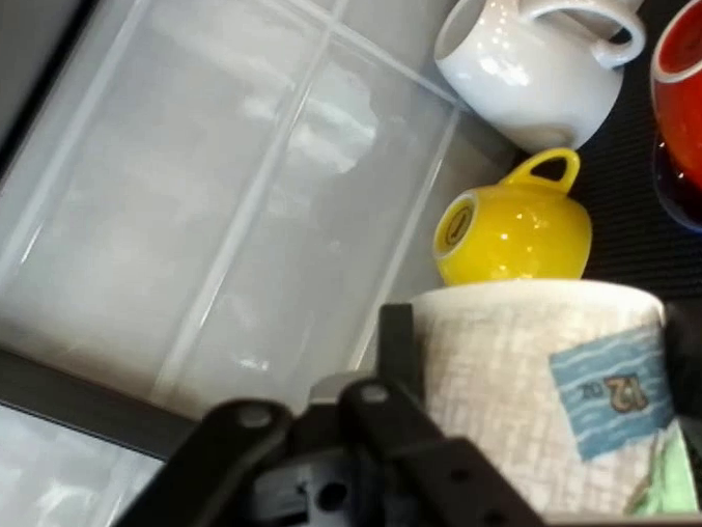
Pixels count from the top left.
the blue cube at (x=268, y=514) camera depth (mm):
not visible
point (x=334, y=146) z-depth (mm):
491
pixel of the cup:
(x=484, y=409)
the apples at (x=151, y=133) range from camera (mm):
apples not visible
